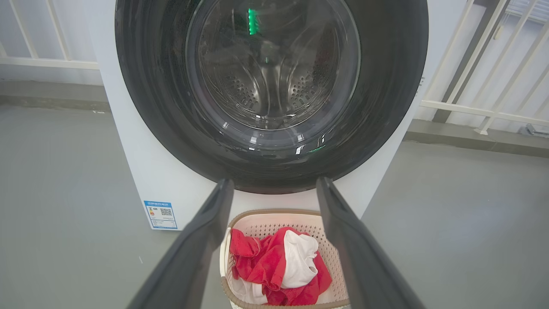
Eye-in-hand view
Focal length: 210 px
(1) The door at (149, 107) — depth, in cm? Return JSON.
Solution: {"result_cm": 36}
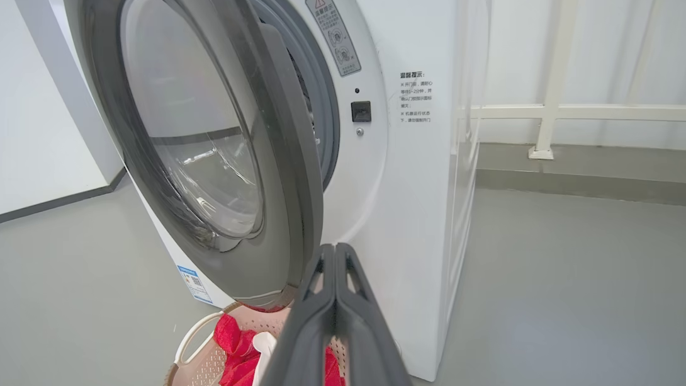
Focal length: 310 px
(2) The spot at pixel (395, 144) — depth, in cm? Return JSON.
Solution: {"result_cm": 34}
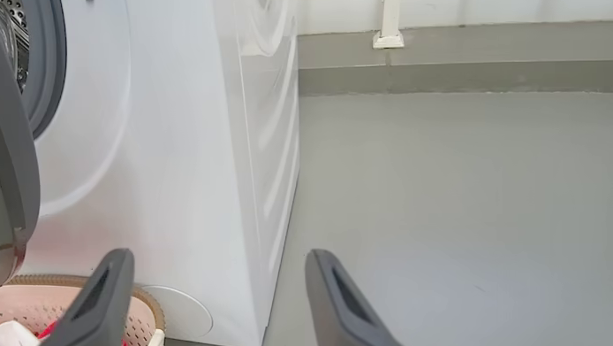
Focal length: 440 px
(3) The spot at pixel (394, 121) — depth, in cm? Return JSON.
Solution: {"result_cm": 110}
